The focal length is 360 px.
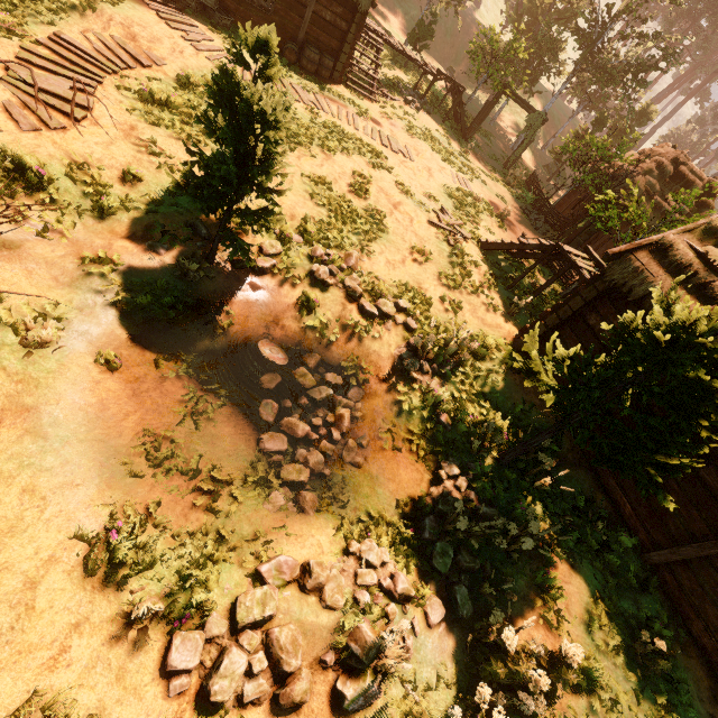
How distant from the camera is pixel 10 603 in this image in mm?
3873

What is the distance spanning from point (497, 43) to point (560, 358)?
992 inches

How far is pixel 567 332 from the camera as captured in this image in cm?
973

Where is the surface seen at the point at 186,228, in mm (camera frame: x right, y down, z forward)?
(-3785, -2873, 7891)

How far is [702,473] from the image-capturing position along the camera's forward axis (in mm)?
7281

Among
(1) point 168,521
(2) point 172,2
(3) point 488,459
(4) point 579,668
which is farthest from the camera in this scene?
(2) point 172,2

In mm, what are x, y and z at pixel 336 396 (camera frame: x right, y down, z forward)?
(-531, 868, 8289)

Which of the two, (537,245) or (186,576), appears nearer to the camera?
(186,576)

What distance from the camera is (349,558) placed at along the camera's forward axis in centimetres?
586

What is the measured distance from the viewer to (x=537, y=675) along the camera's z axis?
5.32 m

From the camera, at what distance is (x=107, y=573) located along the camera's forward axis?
438 cm

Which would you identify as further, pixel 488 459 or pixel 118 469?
pixel 488 459

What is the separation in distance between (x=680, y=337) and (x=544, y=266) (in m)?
12.8

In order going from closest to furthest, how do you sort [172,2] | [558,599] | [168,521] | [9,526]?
[9,526] → [168,521] → [558,599] → [172,2]

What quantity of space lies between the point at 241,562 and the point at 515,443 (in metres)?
6.80

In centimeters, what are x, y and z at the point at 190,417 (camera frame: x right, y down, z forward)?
(-302, 105, 642)

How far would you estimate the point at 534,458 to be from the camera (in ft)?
29.0

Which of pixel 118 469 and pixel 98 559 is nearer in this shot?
pixel 98 559

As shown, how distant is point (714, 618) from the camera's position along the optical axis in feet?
23.0

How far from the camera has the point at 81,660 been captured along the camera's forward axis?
389cm

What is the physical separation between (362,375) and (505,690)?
6.27m

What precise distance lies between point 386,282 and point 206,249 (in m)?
4.90

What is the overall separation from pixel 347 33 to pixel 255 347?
52.9 ft
